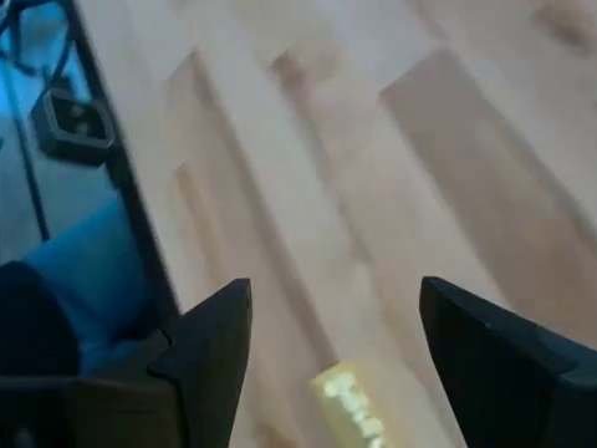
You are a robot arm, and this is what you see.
Question: Range to the surface at (333, 349) (centimetres)?
Answer: 21.6 centimeters

Question: Check if the surface at (205, 82) is closer to camera than the surface at (374, 209).
Answer: no

Question: What's the as-the-crow-flies distance from the surface at (333, 349) to the surface at (144, 196) (centimetres)?
Answer: 18.5 centimeters

Question: Say which is more distant from the camera: the surface at (144, 196) or the surface at (326, 90).
Answer: the surface at (144, 196)

Question: Distance from camera to the surface at (35, 214): does it exceed 490 centimeters?
Answer: no

Question: Estimate how far the surface at (326, 90) lies from the surface at (457, 368) in the physical scene. Measure in centimetres.
Answer: 18.3 centimeters

Question: is the surface at (457, 368) further away than 20 centimeters from cam
Answer: no

